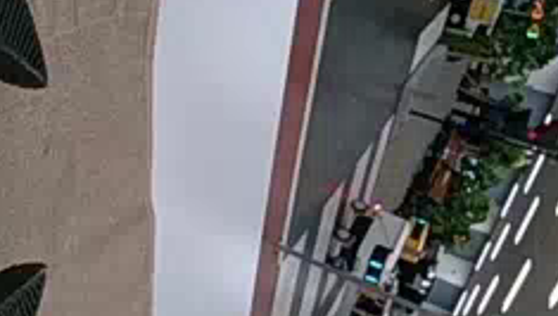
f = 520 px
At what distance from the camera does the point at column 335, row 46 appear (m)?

Its depth is about 3.549 m.

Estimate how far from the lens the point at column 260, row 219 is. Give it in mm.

Around 670 mm.

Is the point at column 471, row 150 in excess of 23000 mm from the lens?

No

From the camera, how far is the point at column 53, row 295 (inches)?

Roughly 13.0 in from the viewpoint.

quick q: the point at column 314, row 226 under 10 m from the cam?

Yes

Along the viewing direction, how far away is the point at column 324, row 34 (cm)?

Around 326.3 cm.

